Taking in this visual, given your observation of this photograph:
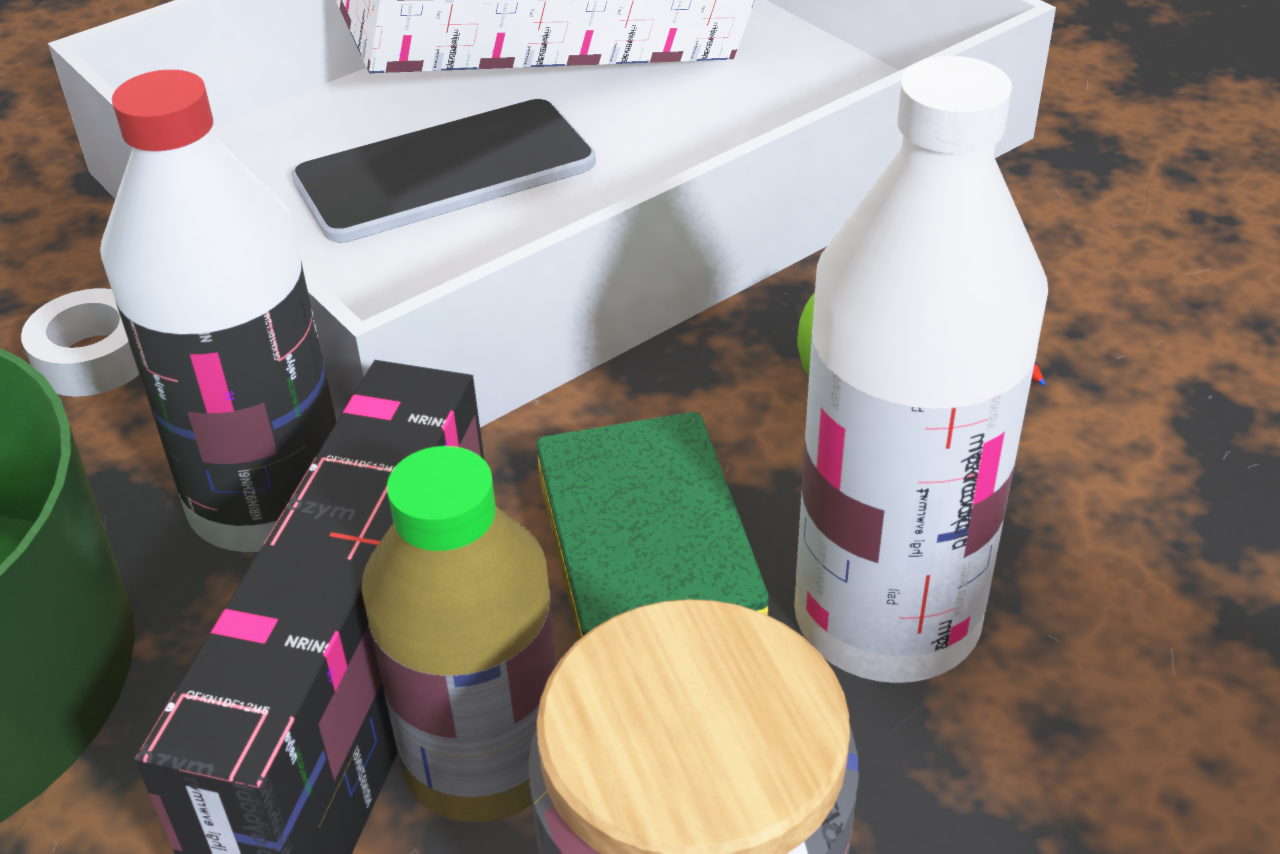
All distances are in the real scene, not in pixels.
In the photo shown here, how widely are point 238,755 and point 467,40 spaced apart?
46.1 cm

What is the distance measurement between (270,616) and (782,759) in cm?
16.8

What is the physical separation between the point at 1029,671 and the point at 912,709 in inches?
1.84

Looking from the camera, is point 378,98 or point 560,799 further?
point 378,98

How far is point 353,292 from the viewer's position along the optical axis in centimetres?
71.4

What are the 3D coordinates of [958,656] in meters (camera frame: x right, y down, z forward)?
(0.114, 0.082, 0.544)

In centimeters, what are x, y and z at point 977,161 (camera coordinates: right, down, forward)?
(9.4, -7.4, 42.2)

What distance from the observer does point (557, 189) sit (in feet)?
2.538

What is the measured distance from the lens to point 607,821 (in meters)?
0.374

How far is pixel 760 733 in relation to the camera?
39.2cm

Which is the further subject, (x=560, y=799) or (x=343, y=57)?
(x=343, y=57)

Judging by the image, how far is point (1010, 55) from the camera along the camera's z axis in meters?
0.749

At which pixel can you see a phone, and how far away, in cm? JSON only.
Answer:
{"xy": [440, 169], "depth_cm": 77.5}

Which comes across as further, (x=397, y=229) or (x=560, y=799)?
(x=397, y=229)

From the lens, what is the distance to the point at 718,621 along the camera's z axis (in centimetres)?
42.0

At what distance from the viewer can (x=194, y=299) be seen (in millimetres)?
513

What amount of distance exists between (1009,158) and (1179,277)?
12.1cm

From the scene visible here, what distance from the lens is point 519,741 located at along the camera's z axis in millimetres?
483
